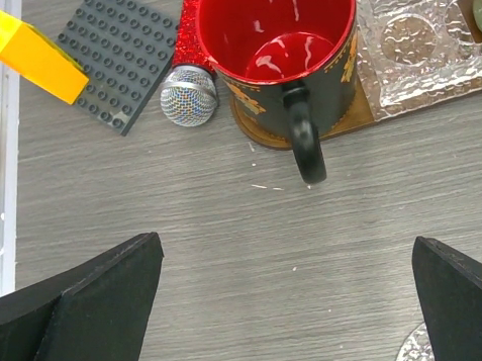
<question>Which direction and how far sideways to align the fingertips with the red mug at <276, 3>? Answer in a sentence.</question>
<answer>With respect to the gripper tips, the lateral displacement of the red mug at <276, 3> is 0.9 cm left.</answer>
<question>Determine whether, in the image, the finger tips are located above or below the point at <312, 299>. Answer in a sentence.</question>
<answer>In the image, the finger tips are above the point at <312, 299>.</answer>
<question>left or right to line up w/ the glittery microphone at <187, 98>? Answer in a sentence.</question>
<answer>Relative to the end effector, the glittery microphone at <187, 98> falls on the left.</answer>
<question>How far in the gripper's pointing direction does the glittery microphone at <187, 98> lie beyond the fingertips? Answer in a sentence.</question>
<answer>To be level with the glittery microphone at <187, 98>, the gripper must still advance 22.2 cm.</answer>
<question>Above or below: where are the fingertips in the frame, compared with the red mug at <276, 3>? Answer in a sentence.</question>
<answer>The fingertips appear below the red mug at <276, 3> in the frame.</answer>
